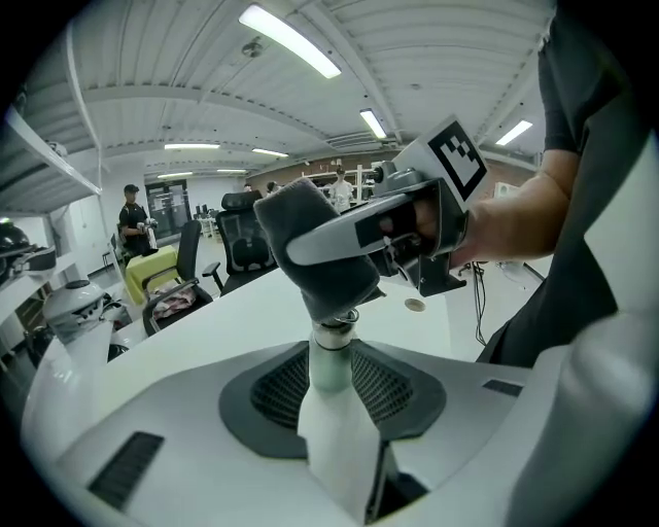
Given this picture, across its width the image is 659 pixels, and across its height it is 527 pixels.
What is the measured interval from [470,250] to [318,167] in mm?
5191

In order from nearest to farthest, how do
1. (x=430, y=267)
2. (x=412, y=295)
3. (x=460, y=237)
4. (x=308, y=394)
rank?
(x=460, y=237), (x=430, y=267), (x=308, y=394), (x=412, y=295)

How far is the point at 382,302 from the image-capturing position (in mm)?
418

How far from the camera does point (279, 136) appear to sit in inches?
134.51

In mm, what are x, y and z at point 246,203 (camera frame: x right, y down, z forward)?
(-718, -542, 1222)

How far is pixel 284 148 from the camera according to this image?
4.149 meters

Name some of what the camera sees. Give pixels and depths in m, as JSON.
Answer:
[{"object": "drink container", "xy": [332, 367], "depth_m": 0.178}, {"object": "cloth", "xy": [314, 270], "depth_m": 0.130}]

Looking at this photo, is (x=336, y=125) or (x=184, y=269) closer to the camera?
(x=184, y=269)

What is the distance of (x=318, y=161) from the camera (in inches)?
169.49

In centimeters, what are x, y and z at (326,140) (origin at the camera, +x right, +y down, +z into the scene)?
(-4.6, -337.2, 355.1)

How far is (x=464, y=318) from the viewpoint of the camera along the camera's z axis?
135.3cm

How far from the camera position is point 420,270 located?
13.4 centimetres

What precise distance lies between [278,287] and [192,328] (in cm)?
28.1

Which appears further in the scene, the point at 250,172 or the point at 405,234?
the point at 250,172

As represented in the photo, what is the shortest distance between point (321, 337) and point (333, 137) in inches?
194.83

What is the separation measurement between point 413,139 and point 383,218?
510.0 centimetres

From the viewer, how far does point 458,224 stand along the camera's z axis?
0.098 metres

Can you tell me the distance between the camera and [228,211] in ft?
3.893
